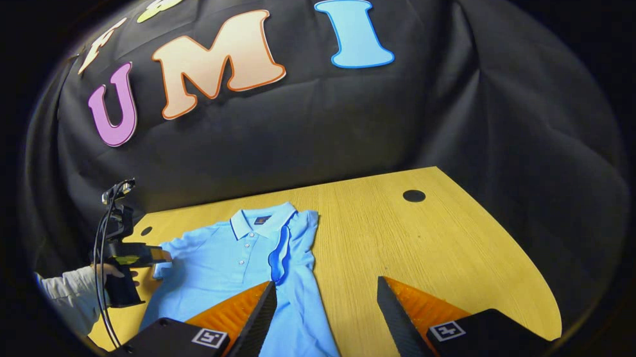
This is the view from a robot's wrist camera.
**Find the depth of the spot at pixel [418, 282]. I need it in inches.**
Roughly 9.5 inches.

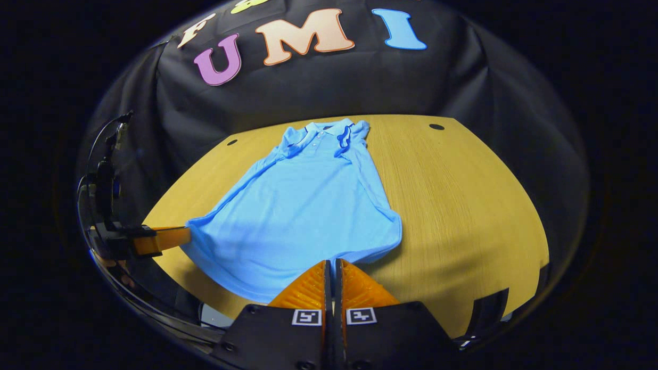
**Find the depth of the spot at pixel [410, 190]. I need it in inches.**
Roughly 10.6 inches.

